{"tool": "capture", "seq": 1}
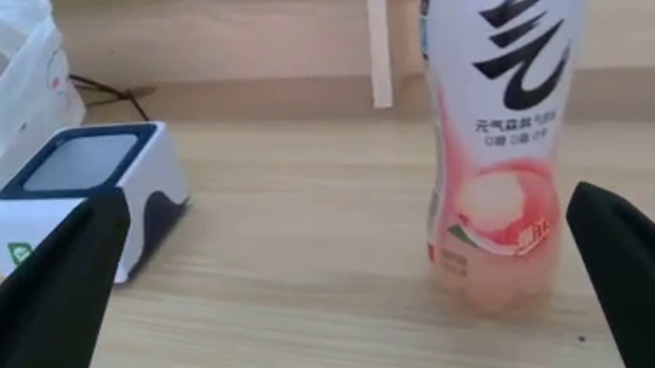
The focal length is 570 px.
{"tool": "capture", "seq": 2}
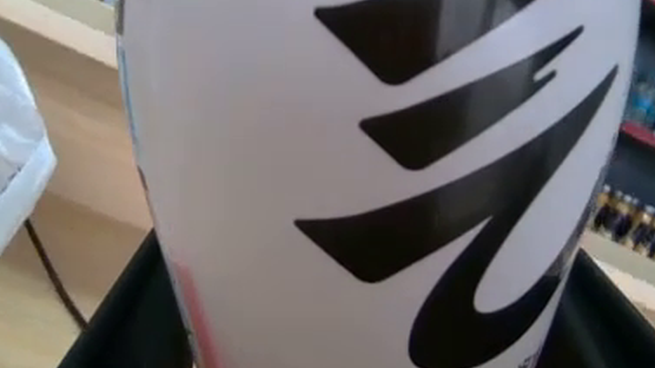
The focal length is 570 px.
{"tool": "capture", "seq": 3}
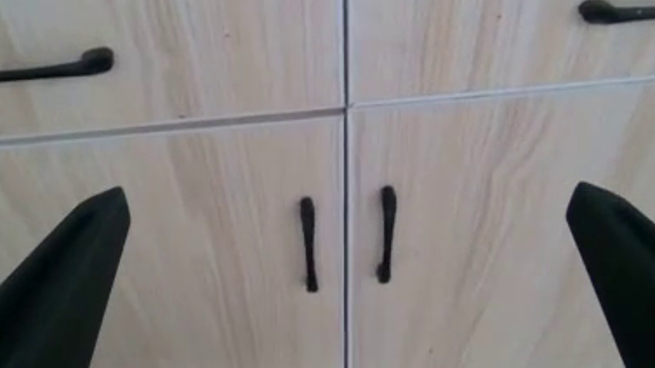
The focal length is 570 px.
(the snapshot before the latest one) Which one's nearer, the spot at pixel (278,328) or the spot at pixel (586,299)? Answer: the spot at pixel (278,328)
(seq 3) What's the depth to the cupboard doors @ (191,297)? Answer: approximately 64.7 cm
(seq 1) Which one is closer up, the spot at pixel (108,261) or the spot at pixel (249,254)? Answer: the spot at pixel (108,261)
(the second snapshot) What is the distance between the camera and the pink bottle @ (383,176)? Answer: approximately 5.9 cm
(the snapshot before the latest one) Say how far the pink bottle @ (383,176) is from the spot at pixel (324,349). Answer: approximately 2.4 cm
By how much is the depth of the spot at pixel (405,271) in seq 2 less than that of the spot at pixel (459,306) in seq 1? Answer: 23.8 cm
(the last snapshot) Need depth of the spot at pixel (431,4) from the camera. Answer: approximately 41.5 cm
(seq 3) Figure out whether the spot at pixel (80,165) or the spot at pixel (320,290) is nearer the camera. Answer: the spot at pixel (80,165)
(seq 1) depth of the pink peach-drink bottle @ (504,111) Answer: approximately 23.8 cm
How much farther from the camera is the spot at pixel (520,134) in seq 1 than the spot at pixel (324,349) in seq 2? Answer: 17.6 cm
